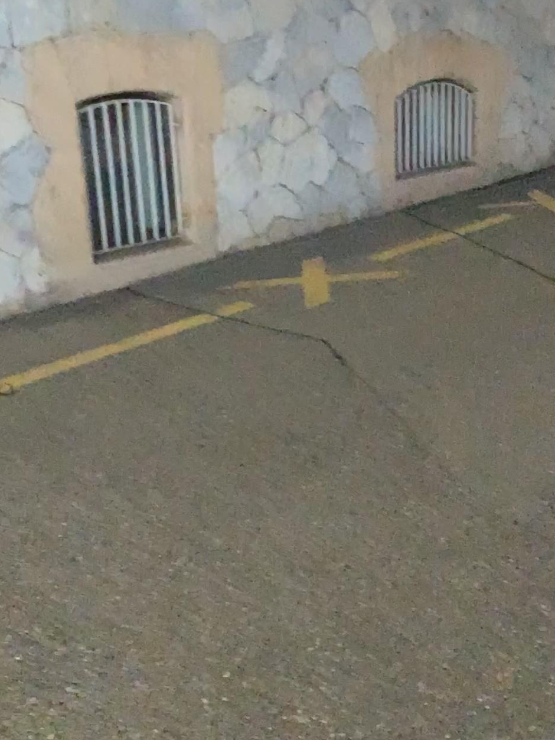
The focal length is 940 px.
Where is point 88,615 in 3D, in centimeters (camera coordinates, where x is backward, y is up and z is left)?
(-271, -70, 54)

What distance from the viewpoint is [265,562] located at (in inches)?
115

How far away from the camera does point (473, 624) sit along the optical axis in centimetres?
257

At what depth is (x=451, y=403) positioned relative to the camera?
4024mm

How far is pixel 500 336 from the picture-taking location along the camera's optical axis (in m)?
4.71

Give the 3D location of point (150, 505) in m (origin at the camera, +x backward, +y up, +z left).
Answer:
(-3.30, -0.47, 0.44)

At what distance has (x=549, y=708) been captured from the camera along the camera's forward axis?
2.25 m

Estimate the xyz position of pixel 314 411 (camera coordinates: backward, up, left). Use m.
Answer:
(-4.01, -0.18, -0.16)

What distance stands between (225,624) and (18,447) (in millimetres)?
1580

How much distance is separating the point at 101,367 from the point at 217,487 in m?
1.54

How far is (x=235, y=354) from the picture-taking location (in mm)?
4764

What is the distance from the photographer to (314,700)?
91.4 inches

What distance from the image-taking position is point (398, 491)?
3317 mm

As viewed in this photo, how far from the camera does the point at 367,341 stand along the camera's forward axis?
15.7 ft
